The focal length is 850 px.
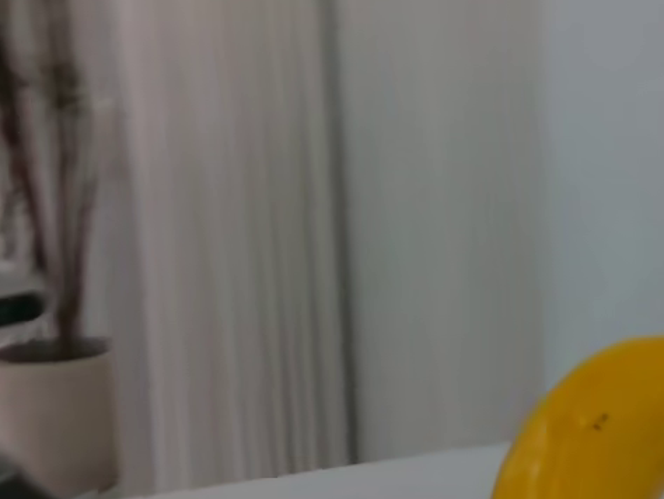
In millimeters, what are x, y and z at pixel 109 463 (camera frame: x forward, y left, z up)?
(2299, 592, -572)

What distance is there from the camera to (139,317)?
2.036 m

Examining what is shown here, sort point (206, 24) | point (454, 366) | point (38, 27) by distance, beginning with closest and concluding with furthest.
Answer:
1. point (454, 366)
2. point (206, 24)
3. point (38, 27)

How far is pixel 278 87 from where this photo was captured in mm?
1957

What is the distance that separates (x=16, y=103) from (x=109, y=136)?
505 millimetres

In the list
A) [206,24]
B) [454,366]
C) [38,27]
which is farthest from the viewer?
[38,27]

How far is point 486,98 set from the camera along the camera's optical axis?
51.21 inches

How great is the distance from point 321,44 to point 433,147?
56.6cm

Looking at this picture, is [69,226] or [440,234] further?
[69,226]

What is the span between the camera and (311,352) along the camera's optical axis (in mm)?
2169

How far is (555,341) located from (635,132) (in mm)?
231

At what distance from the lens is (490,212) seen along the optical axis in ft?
4.401

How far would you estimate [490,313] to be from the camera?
1.370m

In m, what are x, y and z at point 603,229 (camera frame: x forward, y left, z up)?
(0.740, -0.239, 0.018)

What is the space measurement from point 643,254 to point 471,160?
2.338ft

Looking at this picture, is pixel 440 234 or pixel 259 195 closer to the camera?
pixel 440 234

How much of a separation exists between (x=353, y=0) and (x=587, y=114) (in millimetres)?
1152

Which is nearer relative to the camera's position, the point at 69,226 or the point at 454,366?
the point at 454,366

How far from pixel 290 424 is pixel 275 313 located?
0.971 feet

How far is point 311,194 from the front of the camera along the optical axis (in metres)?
2.072

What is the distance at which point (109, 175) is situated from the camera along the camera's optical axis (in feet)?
6.679

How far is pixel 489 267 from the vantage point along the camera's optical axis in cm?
135.8

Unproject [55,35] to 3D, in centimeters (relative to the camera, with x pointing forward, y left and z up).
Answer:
(224.5, 70.3, 54.4)
